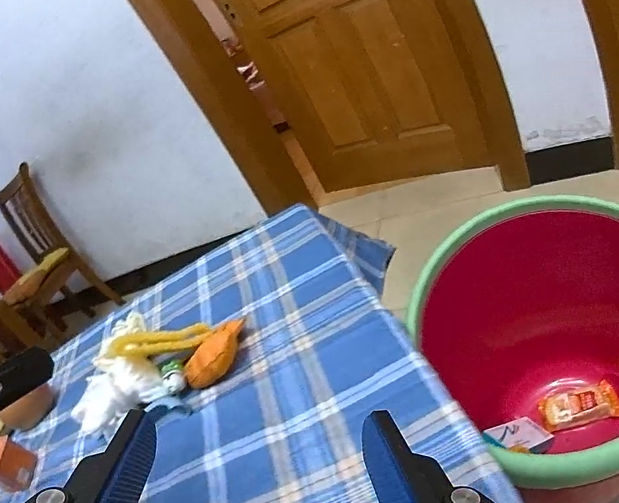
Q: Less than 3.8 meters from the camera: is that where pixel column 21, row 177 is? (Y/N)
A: Y
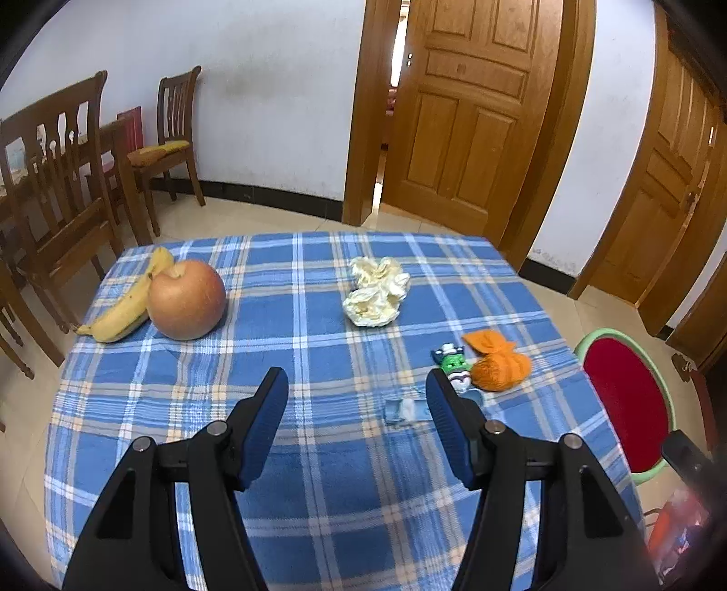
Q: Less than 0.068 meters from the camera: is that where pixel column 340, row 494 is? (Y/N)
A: N
